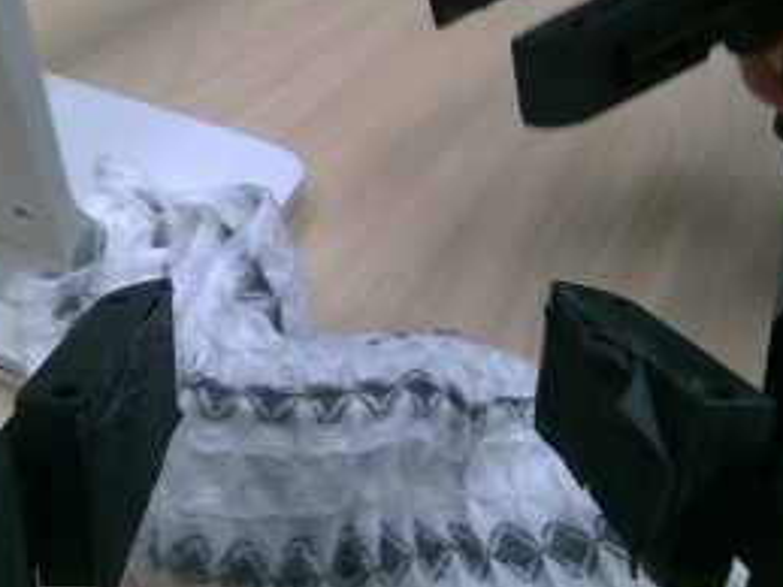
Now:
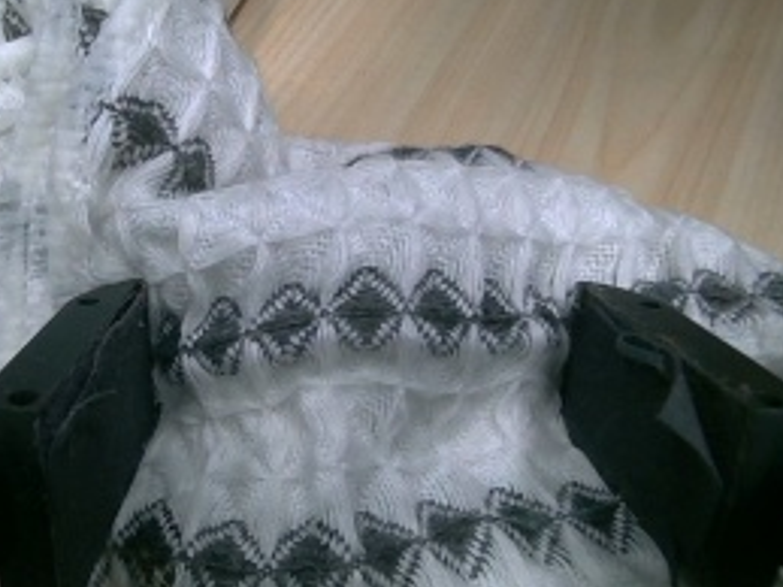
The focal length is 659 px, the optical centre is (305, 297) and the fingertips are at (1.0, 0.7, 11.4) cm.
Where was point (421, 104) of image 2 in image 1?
[409, 298]
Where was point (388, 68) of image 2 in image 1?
[388, 269]
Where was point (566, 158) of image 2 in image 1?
[506, 342]
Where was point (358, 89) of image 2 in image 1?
[366, 283]
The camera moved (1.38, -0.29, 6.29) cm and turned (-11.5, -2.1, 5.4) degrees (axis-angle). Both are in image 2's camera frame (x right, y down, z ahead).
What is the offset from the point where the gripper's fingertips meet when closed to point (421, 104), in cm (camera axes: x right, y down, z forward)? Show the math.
In image 1: (409, 298)
Lens distortion: small
Corrected for the turn = (409, 298) rotated by (11.5, 2.1, -5.4) degrees = (430, 152)
Shift in y = 152 − 104 = 48 px
Pixels from centre = 152 − 297 = -145 px
Depth = (focal length × move down − pixels from centre × move ahead) ÷ shift = (659 × (-0.29) − (-145) × 6.29) ÷ 48 = (-191.11 − (-912.05)) ÷ 48 = 720.94 ÷ 48 = 15.0 cm
Right of the camera = (x − centre x) × depth ÷ focal length = (421 − 305) × 15.0 ÷ 659 = 2.6 cm
Down from the camera = (y − centre y) × depth ÷ focal length = (104 − 297) × 15.0 ÷ 659 = -4.4 cm
From the fingertips = (right, down, depth) − fingertips = (2.6, -4.4, 15.0) − (1.0, 0.7, 11.4) = (1.6, -5.1, 3.6) cm
Between the fingers? no
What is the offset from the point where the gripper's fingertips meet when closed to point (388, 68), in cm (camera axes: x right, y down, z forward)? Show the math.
In image 1: (388, 269)
Lens distortion: small
Corrected for the turn = (388, 269) rotated by (11.5, 2.1, -5.4) degrees = (406, 124)
Shift in y = 124 − 68 = 56 px
Pixels from centre = 124 − 297 = -173 px
Depth = (focal length × move down − pixels from centre × move ahead) ÷ shift = (659 × (-0.29) − (-173) × 6.29) ÷ 56 = (-191.11 − (-1088.17)) ÷ 56 = 897.06 ÷ 56 = 16.0 cm
Right of the camera = (x − centre x) × depth ÷ focal length = (388 − 305) × 16.0 ÷ 659 = 2.0 cm
Down from the camera = (y − centre y) × depth ÷ focal length = (68 − 297) × 16.0 ÷ 659 = -5.6 cm
From the fingertips = (right, down, depth) − fingertips = (2.0, -5.6, 16.0) − (1.0, 0.7, 11.4) = (1.0, -6.3, 4.6) cm
Between the fingers? no
